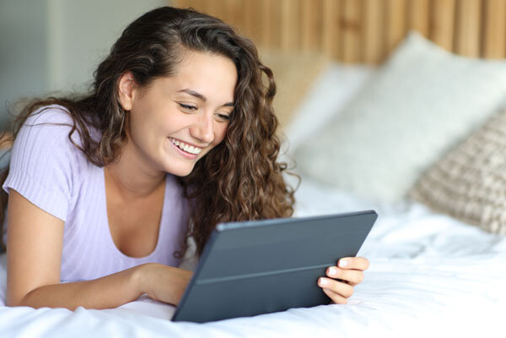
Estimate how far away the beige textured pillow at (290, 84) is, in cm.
281.7
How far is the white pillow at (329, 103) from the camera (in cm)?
273.5
